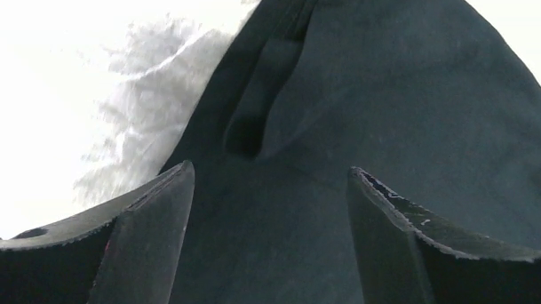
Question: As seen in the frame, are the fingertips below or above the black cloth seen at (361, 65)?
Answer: below

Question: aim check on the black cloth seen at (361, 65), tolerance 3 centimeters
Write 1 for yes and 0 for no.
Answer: 0

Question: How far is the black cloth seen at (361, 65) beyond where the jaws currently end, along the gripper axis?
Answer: roughly 6.7 centimeters

